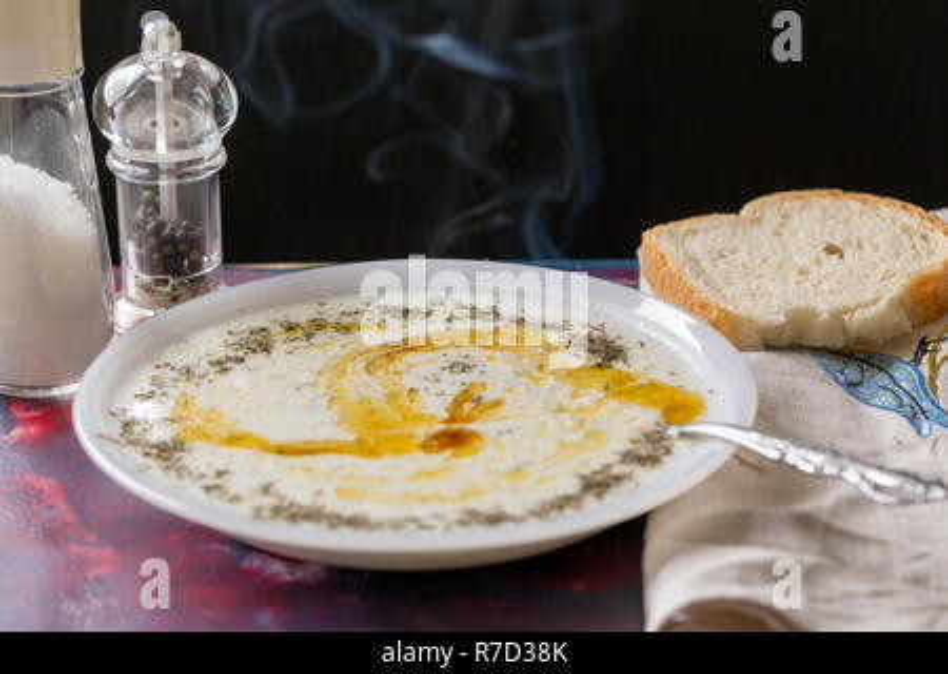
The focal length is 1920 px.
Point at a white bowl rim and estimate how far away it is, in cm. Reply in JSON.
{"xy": [397, 538], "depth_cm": 58.8}
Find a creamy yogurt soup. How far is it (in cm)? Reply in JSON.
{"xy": [405, 415], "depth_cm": 66.0}
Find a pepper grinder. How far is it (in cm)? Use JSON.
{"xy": [165, 171], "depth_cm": 77.3}
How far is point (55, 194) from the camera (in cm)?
70.4
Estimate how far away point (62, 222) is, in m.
0.704
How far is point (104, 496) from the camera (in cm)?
66.5
